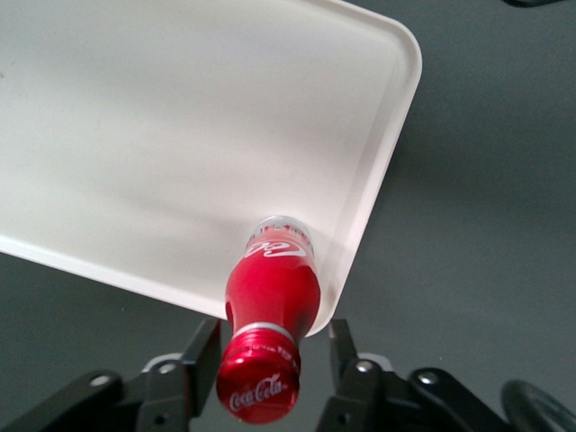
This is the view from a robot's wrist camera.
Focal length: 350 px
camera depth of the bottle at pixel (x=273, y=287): 16.1 cm
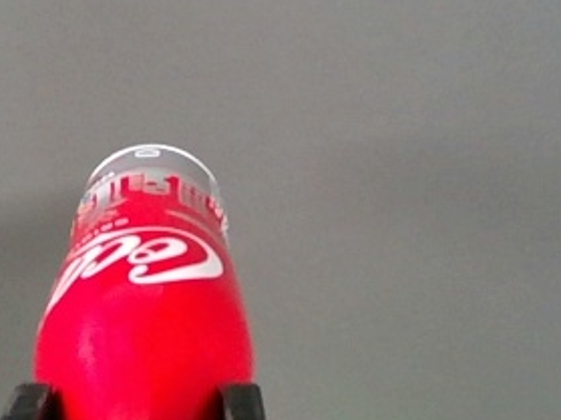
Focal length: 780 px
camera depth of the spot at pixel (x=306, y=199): 49.1 cm
